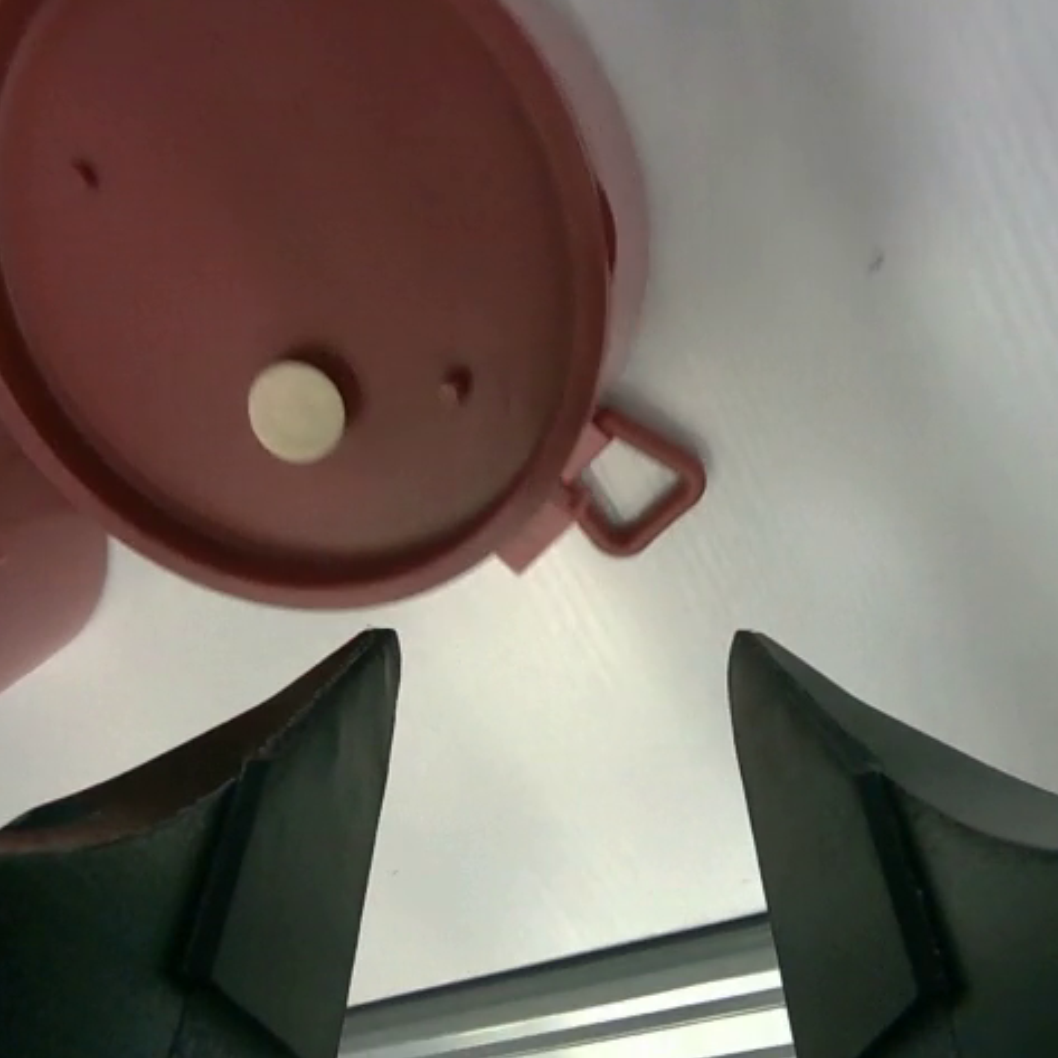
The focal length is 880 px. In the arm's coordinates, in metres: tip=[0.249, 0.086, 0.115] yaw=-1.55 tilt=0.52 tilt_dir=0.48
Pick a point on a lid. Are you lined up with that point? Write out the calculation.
Lid: at (278, 262)
Going straight down, the gripper lands at: (656, 467)
Gap right in the picture: about -0.071 m
Gap up in the picture: about 0.058 m
Picture right, in the arm's axes = (cos(yaw), sin(yaw)) = (cos(-1.55), sin(-1.55)) = (0.021, -1.000)
Picture up, in the arm's axes = (-sin(yaw), cos(yaw)) = (1.000, 0.021)
Move = gap right * picture right + gap up * picture up = -0.071 * (0.021, -1.000) + 0.058 * (1.000, 0.021) = (0.057, 0.072) m
Target = tip + move = (0.249, 0.086) + (0.057, 0.072) = (0.306, 0.158) m
Distance to move = sqrt(0.057^2 + 0.072^2) = 0.092 m
Lined up (within 0.02 m)? 0.092 >= 0.02, so no
